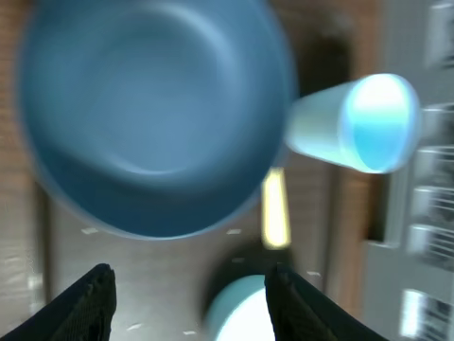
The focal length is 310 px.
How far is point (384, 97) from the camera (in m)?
0.250
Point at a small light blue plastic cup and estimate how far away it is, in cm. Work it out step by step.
Location: (340, 110)
Endpoints: (343, 166), (368, 76)
Size in pixels = √((368 − 343)² + (166 − 76)²) = 93 px
True size ≈ 7.1 cm
Depth = focal length × true size ÷ size in pixels = 310 × 7.1 ÷ 93 = 23.7 cm
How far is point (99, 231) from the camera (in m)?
0.259
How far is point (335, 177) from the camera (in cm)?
34.2
